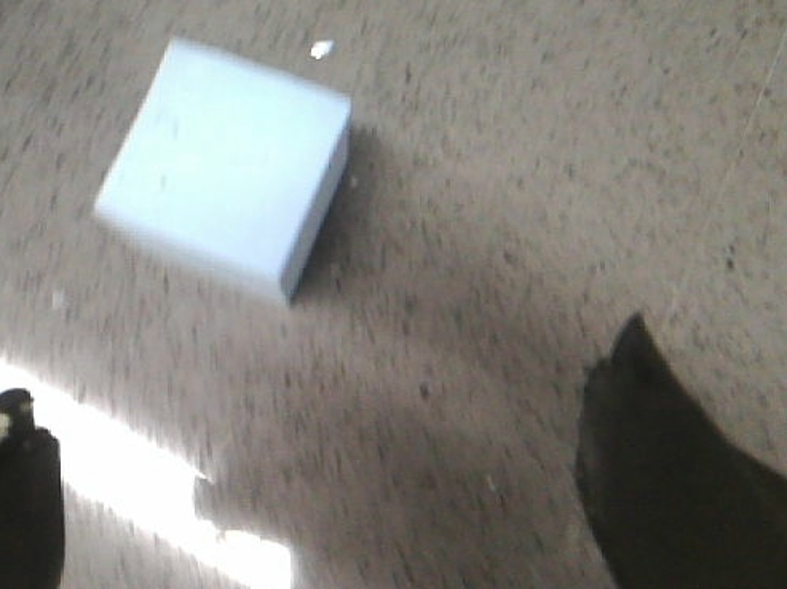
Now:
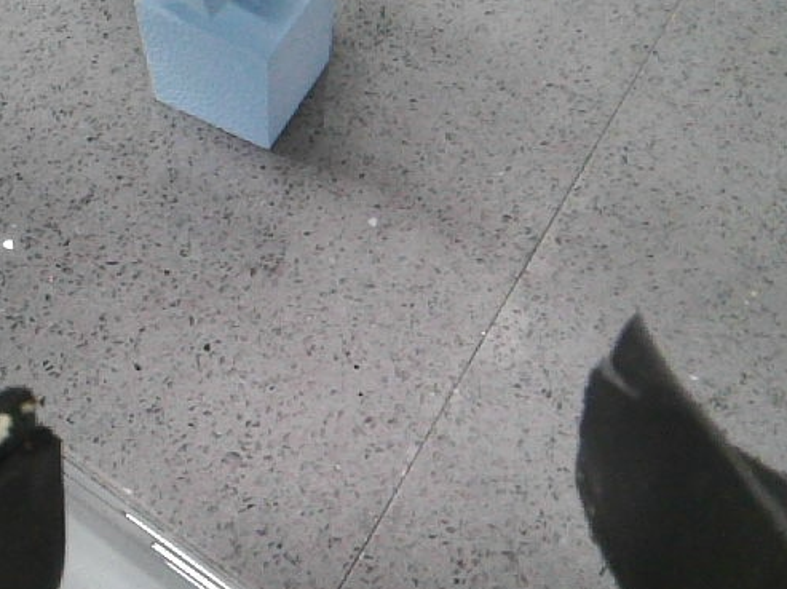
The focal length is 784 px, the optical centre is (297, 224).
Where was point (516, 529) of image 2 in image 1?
out of view
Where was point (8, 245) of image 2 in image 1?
out of view
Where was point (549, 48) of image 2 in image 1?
[627, 107]
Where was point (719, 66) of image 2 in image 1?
out of view
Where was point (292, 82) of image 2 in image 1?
[308, 246]
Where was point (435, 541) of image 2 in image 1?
out of view
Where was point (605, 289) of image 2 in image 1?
hidden
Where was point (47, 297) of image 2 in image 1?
hidden
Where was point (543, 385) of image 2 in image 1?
out of view
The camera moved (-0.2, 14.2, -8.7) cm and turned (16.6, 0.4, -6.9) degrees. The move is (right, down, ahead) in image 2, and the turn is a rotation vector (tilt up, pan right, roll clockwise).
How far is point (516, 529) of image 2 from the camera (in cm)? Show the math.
Same point in image 1: out of view, so can't triangulate
Depth by eye ≈ 26.8 cm
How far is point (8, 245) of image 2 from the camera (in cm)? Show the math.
Same point in image 1: out of view, so can't triangulate
Depth by eye ≈ 31.6 cm
